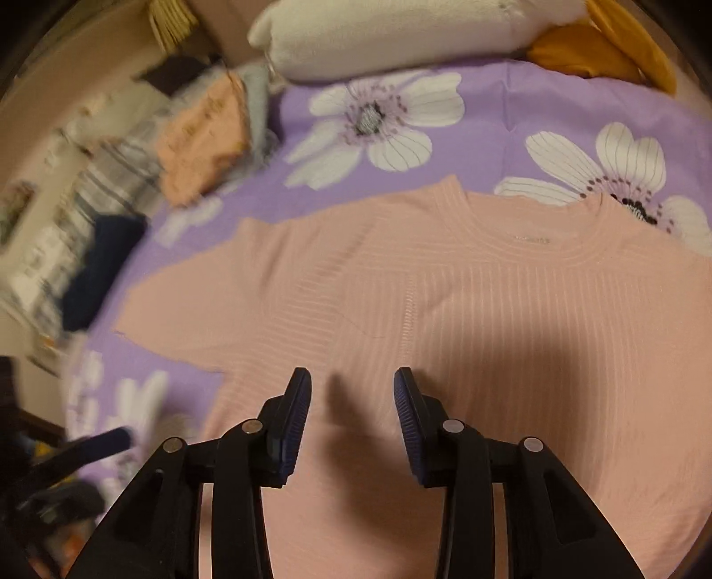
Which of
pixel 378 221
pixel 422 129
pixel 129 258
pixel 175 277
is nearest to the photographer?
pixel 378 221

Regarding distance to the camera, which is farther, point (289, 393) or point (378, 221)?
point (378, 221)

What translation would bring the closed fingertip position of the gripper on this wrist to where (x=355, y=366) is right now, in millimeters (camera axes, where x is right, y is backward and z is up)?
(-1, -19, 3)

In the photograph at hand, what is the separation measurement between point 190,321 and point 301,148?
0.893 ft

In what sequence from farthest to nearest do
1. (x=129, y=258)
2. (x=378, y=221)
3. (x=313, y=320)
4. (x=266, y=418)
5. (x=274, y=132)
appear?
1. (x=129, y=258)
2. (x=274, y=132)
3. (x=378, y=221)
4. (x=313, y=320)
5. (x=266, y=418)

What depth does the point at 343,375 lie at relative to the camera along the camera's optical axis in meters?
0.149

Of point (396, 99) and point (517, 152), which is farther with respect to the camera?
point (396, 99)

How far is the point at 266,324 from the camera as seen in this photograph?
0.188m

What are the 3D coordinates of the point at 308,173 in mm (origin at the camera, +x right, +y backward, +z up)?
(-54, -287, 152)

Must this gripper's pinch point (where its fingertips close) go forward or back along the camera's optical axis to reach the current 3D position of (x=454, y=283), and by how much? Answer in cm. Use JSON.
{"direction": "forward", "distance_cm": 2.3}

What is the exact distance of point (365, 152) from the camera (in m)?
0.265

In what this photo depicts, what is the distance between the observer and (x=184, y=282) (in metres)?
0.284

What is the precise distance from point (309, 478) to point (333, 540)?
0.038 m

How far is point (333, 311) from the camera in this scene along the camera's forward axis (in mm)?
173

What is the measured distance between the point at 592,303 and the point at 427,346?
0.336 feet

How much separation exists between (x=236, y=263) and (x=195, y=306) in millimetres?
66

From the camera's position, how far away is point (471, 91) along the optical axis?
20.0cm

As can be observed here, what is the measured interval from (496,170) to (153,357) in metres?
0.385

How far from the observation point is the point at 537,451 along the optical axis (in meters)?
0.061

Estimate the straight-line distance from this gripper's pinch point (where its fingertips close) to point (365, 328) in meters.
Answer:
0.037

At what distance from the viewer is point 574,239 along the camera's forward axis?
0.439 feet

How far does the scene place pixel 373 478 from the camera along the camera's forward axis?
0.375 feet

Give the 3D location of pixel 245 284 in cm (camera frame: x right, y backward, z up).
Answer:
(-9.1, -21.7, 1.8)

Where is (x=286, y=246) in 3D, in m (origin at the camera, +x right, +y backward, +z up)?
(-0.058, -0.224, 0.050)

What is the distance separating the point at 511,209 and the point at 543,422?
0.140 m

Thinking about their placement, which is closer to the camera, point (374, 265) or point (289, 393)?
point (289, 393)

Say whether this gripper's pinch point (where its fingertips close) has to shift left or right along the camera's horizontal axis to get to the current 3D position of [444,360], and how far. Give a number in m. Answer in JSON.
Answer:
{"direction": "right", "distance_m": 0.044}
